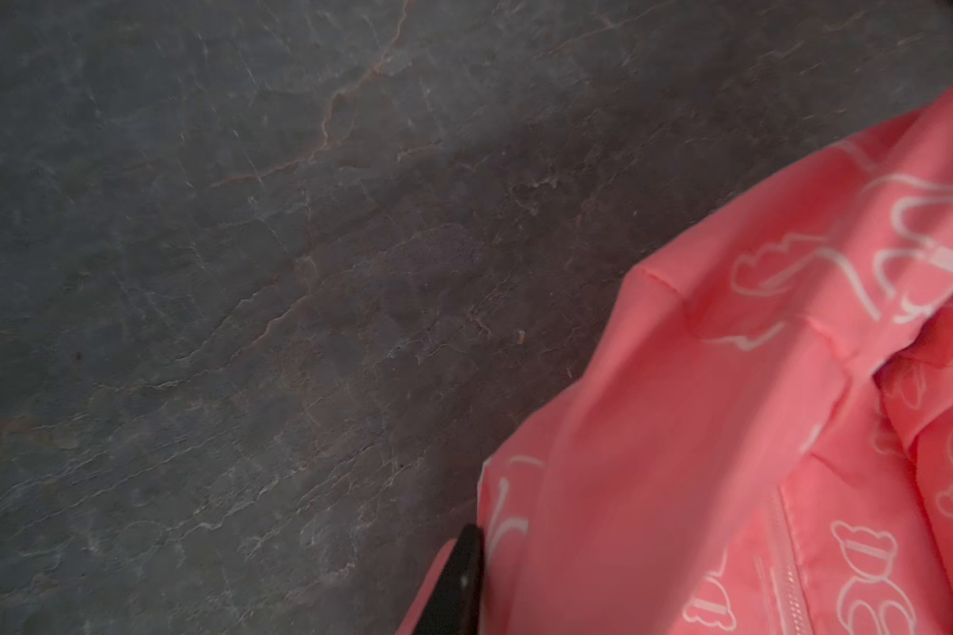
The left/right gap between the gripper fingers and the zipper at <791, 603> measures 145 mm right.
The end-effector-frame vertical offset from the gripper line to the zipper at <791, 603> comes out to 120 mm down.
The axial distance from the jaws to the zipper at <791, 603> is 56 mm.
